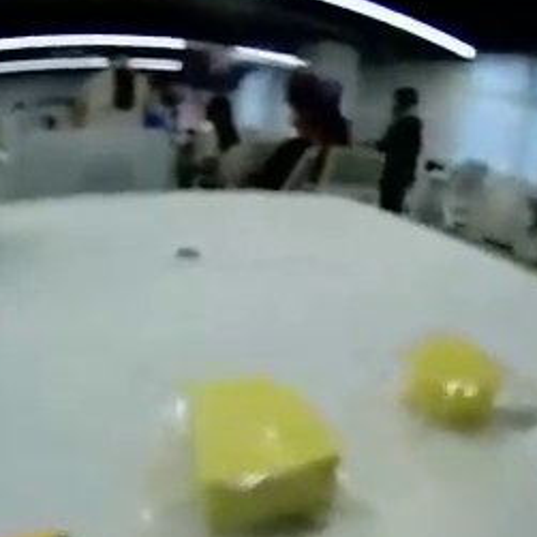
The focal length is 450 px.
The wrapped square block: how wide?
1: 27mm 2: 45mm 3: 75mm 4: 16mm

3

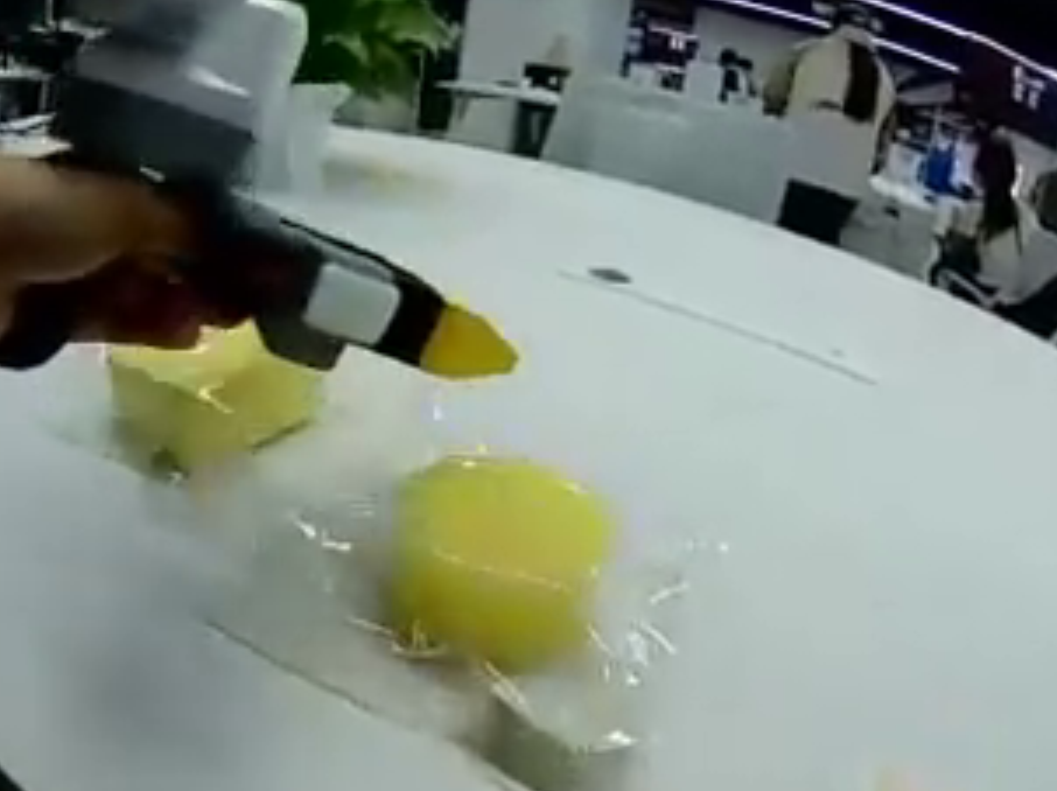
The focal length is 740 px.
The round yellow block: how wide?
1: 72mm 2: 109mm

1

